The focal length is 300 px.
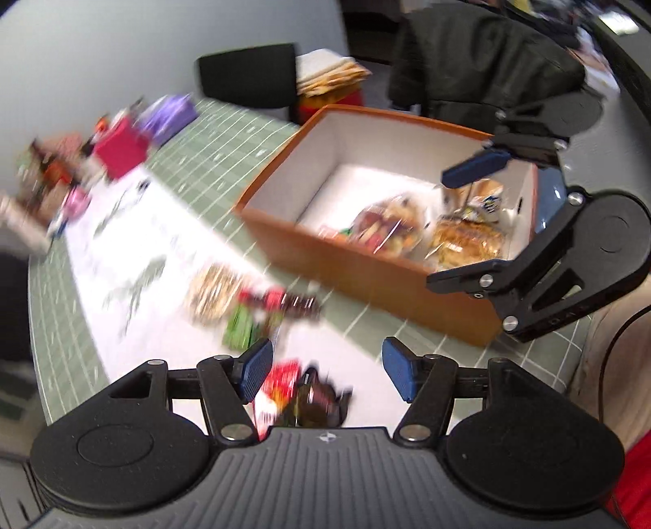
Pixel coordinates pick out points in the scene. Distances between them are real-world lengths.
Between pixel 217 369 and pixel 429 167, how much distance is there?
391 millimetres

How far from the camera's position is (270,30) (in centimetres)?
94.8

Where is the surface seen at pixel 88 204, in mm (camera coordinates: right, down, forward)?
(-660, -188, 637)

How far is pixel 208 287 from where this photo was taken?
376mm

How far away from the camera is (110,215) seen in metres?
0.57

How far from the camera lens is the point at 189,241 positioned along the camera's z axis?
460 mm

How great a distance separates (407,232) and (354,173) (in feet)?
0.60

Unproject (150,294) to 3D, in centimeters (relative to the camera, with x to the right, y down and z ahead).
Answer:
(-27.8, 3.6, 42.3)

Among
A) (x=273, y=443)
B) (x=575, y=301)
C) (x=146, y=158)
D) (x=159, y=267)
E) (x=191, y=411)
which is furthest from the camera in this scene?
(x=146, y=158)

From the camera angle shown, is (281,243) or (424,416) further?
(281,243)

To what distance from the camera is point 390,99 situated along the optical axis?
0.84 meters

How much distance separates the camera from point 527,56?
432 mm

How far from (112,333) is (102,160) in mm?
481

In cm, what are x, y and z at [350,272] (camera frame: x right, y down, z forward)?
(2.4, 0.0, 29.4)

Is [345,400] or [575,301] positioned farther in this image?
[345,400]

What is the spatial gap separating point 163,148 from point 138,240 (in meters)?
0.32

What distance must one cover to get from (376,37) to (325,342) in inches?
127.22

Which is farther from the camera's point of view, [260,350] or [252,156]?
[252,156]

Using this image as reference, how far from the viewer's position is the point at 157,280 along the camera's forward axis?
43.3 cm

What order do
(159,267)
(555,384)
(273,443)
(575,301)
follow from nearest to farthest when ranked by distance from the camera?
(273,443) < (575,301) < (555,384) < (159,267)

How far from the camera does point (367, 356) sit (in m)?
0.32

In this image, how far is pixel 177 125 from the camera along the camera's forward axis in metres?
0.67

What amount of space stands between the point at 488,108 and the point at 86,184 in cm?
116.7
